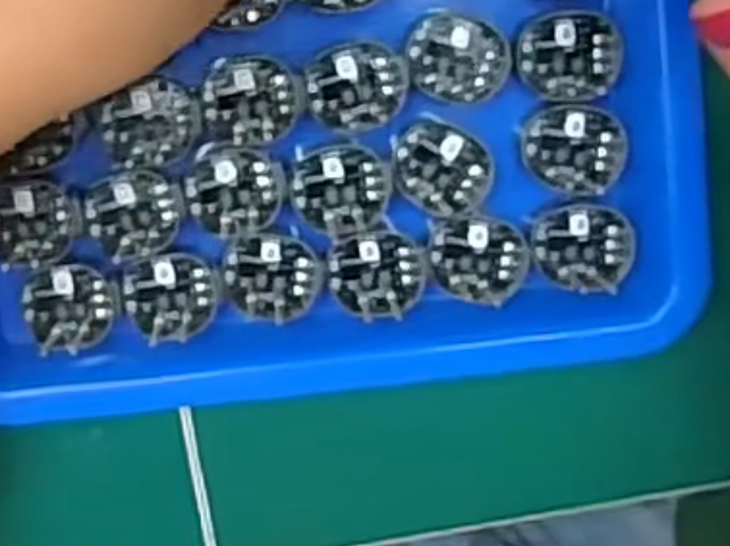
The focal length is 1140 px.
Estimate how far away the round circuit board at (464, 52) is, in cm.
31.8
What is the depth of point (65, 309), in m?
0.325
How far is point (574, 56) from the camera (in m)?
0.316
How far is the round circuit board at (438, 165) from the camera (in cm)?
32.2
